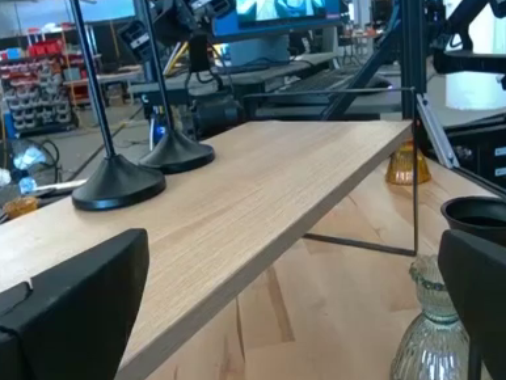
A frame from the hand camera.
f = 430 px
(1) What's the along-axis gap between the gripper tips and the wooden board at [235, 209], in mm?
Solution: Approx. 139 mm
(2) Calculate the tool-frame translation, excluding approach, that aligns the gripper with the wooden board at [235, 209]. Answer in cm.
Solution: Left by 2.4 cm / down by 5.4 cm
